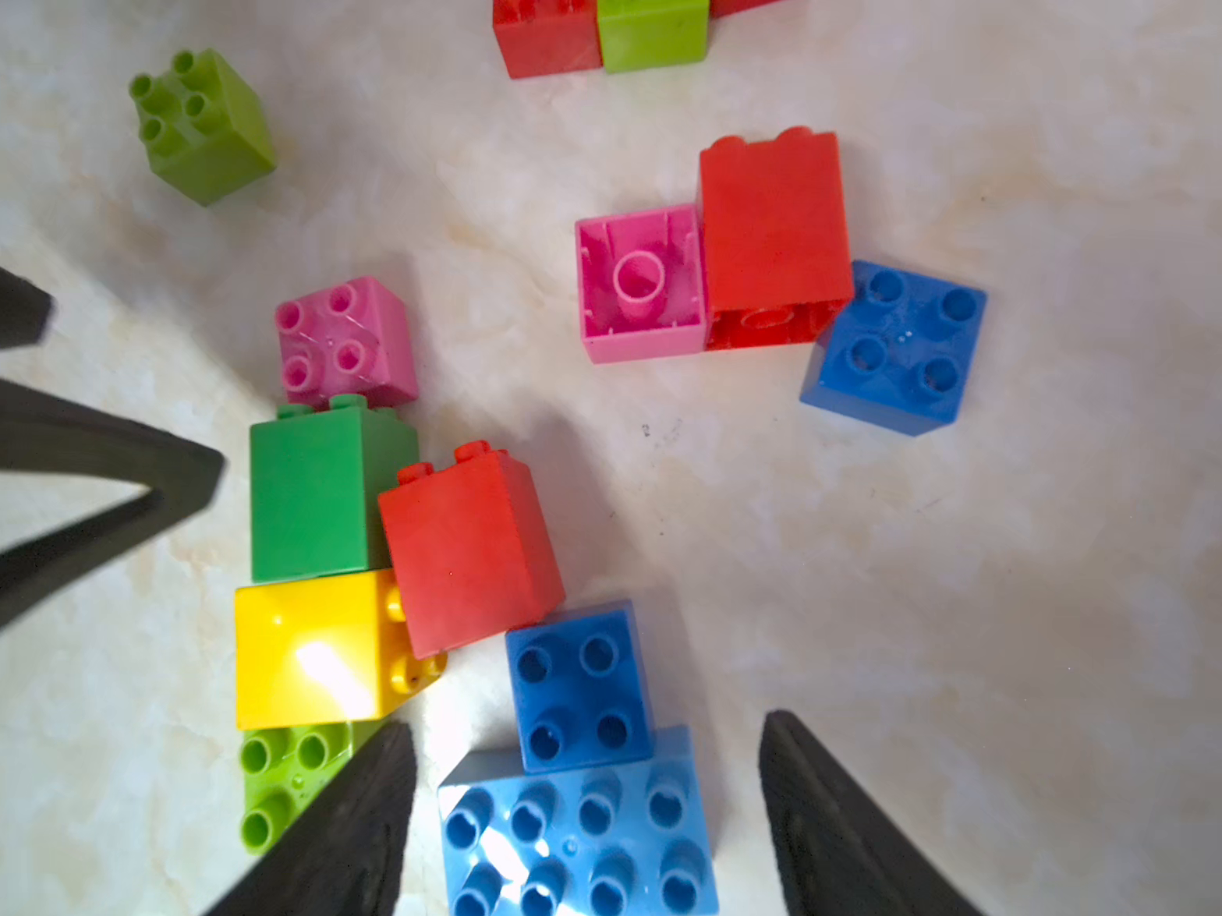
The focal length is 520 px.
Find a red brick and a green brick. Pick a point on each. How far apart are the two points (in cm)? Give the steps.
Red brick: pixel (468, 550), depth ≈ 12.8 cm
Green brick: pixel (315, 495), depth ≈ 13.6 cm
Difference across the image ≈ 4.3 cm
Depth difference = 13.6 - 12.8 = 0.8 cm
Straight-line distance = √(difference across the image² + depth difference²) = √(4.3² + 0.8²) = 4.4 cm
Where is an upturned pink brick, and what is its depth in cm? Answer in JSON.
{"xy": [640, 284], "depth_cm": 14.5}
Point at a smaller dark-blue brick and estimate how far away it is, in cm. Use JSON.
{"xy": [579, 688], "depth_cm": 13.0}
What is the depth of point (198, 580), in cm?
17.0
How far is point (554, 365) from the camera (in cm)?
16.1
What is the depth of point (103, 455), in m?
0.102
